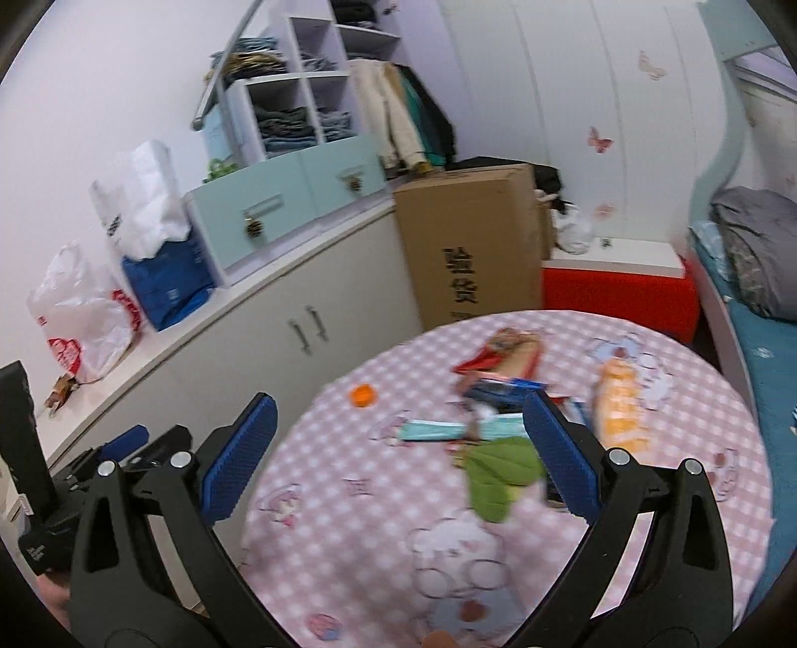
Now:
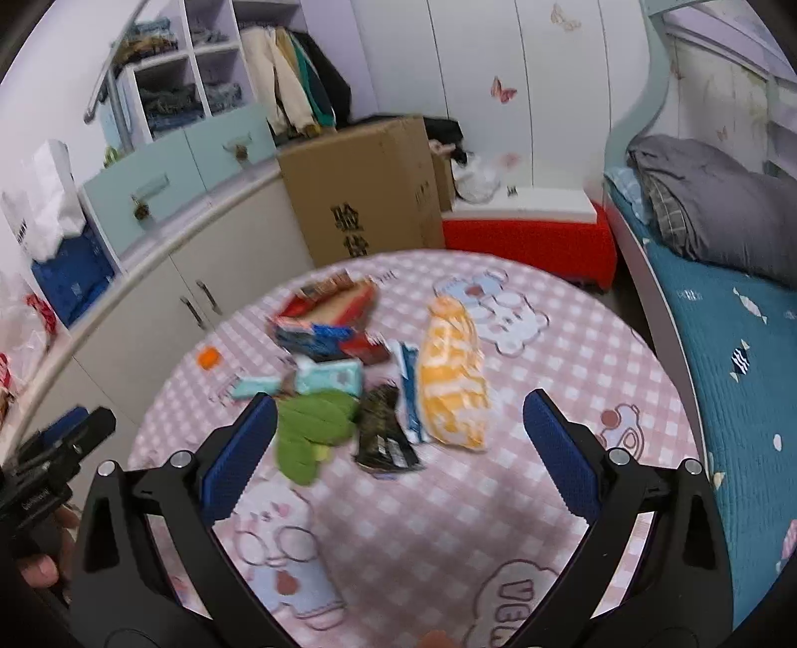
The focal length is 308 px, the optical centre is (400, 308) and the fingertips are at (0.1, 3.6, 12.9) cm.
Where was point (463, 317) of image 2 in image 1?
[632, 379]
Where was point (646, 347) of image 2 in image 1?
[742, 404]
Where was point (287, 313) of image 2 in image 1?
[474, 363]
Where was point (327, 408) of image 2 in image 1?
[523, 454]
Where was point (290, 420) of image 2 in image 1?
[487, 465]
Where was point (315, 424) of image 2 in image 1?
[514, 469]
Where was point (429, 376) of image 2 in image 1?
[611, 427]
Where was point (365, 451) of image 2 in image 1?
[550, 491]
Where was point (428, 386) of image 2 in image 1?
[611, 435]
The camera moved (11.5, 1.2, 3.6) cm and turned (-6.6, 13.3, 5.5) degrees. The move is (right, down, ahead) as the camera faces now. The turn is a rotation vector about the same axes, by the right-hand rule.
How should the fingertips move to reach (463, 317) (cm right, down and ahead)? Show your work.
Match in image 1: (632, 379)
Lens distortion: too large to triangulate
Depth by eye ≈ 23.6 cm
Right of the camera = (x - centre x) × depth / focal length = (463 - 400) × 23.6 / 308 = 4.8 cm
Down from the camera = (y - centre y) × depth / focal length = (317 - 308) × 23.6 / 308 = 0.7 cm
From the fingertips = (right, down, depth) - fingertips = (4.8, 0.7, 23.6) - (0.1, 3.6, 12.9) = (4.7, -2.9, 10.7) cm
Between the fingers? no
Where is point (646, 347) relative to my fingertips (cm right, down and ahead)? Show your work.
Match in image 1: (742, 404)
Lens distortion: too large to triangulate
Depth by eye ≈ 21.8 cm
Right of the camera ≈ 22.9 cm
Down from the camera ≈ 3.7 cm
From the fingertips = (right, down, depth) - fingertips = (22.9, 3.7, 21.8) - (0.1, 3.6, 12.9) = (22.8, 0.1, 8.9) cm
Between the fingers? no
